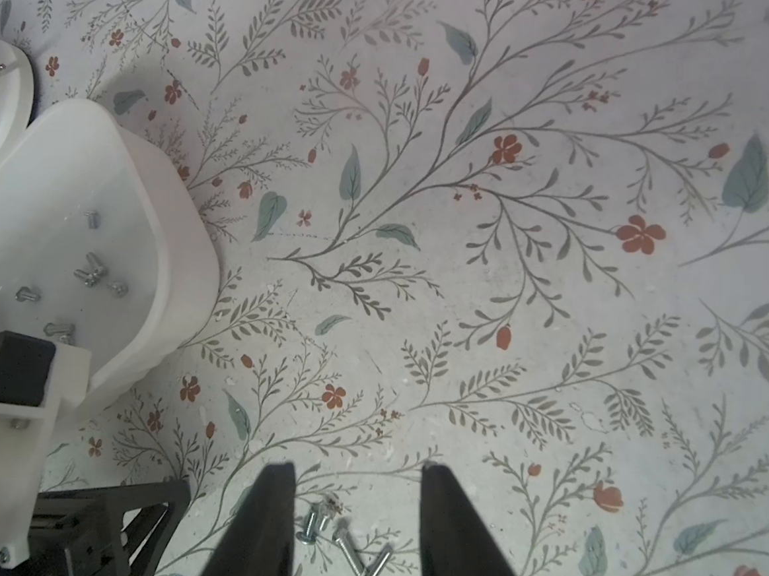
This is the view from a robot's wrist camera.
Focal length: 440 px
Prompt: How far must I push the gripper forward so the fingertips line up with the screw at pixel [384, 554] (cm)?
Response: 8.0

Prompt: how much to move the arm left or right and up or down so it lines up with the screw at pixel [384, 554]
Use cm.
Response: 1.5 right, then 16.0 down

